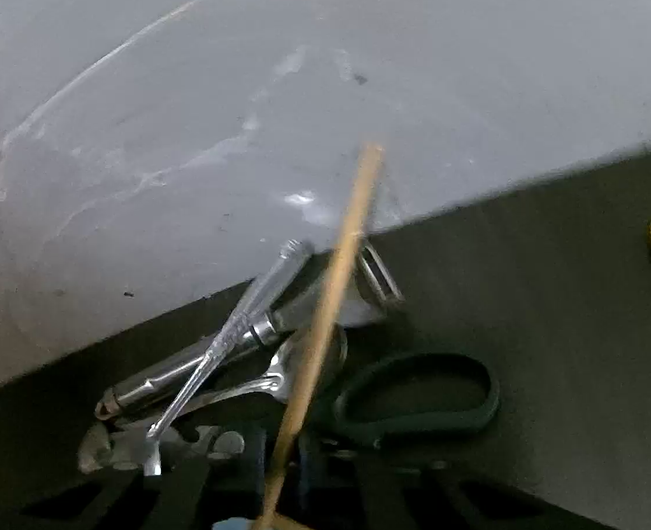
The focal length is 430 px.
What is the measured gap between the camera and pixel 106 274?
185 millimetres

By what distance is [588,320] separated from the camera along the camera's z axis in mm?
154

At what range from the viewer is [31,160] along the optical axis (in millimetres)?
129

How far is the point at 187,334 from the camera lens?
22.1cm

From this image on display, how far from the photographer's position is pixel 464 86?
142mm

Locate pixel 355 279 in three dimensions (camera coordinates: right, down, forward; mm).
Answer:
(14, 7, 203)

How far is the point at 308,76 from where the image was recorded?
0.427 feet

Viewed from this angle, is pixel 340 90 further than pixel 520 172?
No

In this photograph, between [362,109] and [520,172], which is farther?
[520,172]

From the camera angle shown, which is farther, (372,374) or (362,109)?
(372,374)

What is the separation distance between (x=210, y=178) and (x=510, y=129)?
0.12 metres

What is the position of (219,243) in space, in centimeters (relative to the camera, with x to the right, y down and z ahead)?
(-4.5, -1.0, 18.1)

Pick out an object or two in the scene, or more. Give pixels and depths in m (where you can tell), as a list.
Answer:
- silver spoon (274, 375)
- wooden chopstick (323, 329)
- dark mat (565, 289): 0.166 m
- silver peeler (180, 379): 0.178 m

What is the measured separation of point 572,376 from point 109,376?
24.3 cm

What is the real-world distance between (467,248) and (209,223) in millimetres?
114

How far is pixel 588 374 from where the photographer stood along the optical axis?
0.468ft

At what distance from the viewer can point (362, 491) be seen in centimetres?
7.2

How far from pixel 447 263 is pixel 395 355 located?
0.164 ft
